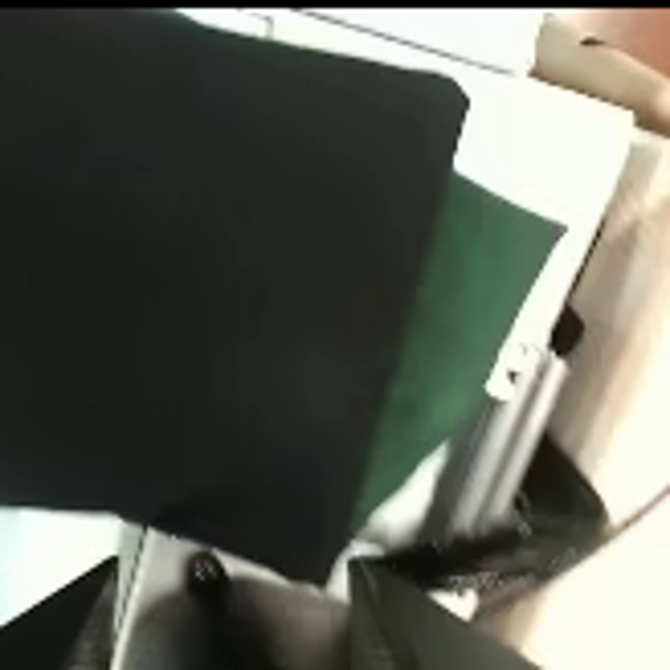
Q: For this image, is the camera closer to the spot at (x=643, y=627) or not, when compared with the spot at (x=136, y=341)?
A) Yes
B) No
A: B) No
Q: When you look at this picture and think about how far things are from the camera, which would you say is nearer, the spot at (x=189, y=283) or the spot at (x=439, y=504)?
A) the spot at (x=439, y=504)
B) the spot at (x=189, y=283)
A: B) the spot at (x=189, y=283)
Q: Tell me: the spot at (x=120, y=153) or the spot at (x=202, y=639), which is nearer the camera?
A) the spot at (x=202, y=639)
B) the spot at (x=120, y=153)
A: B) the spot at (x=120, y=153)
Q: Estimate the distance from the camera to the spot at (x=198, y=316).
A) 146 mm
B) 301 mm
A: B) 301 mm
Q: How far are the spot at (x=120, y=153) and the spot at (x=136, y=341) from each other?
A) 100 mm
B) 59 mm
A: B) 59 mm
